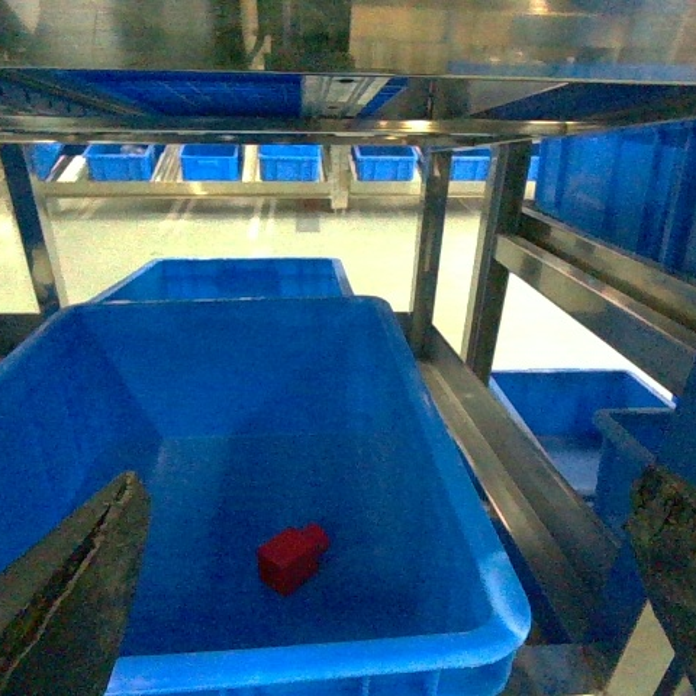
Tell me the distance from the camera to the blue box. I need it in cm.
44.7 cm
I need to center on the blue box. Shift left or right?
left
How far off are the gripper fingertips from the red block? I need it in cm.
38.1 cm
